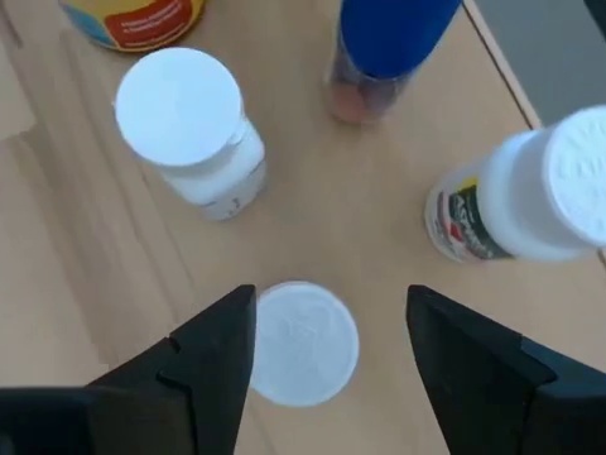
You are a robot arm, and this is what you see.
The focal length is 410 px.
> Which is nearer the left edge of the frame, the white cap at pixel (178, 99) or the white bottle at pixel (573, 190)?
the white cap
> If a vertical line swept across the image from left to right, which would it hit last: the white bottle at pixel (573, 190) or the blue-capped bottle at pixel (392, 29)?
the white bottle
> To retreat from the white cap at pixel (178, 99), should a gripper at the image's centre head left or right in the picture?
right
